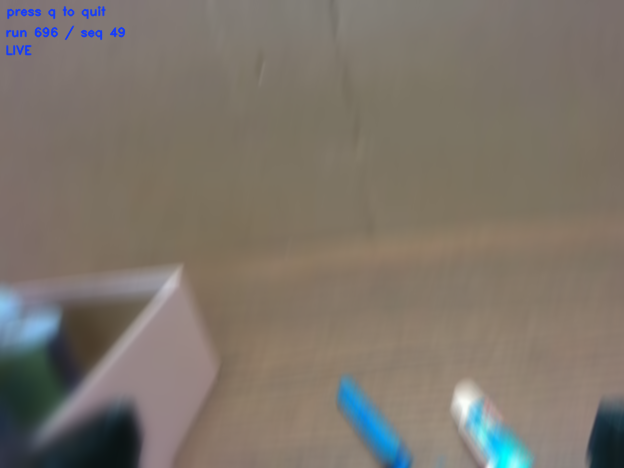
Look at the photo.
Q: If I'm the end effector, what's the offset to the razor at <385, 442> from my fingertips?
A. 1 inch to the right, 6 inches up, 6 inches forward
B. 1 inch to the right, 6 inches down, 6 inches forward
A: B.
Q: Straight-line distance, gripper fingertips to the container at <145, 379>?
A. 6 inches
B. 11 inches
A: B.
